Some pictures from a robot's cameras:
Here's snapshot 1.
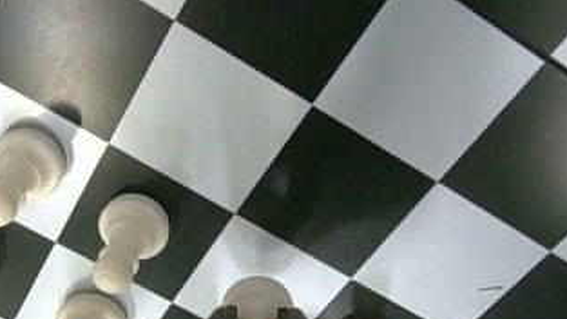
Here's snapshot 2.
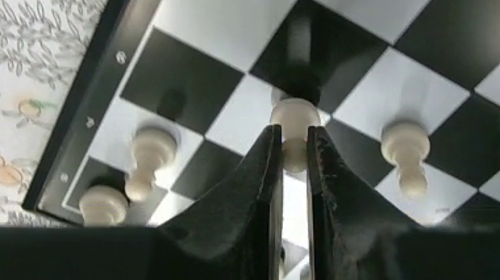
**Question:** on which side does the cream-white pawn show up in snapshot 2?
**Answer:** right

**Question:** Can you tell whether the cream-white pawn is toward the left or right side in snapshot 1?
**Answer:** left

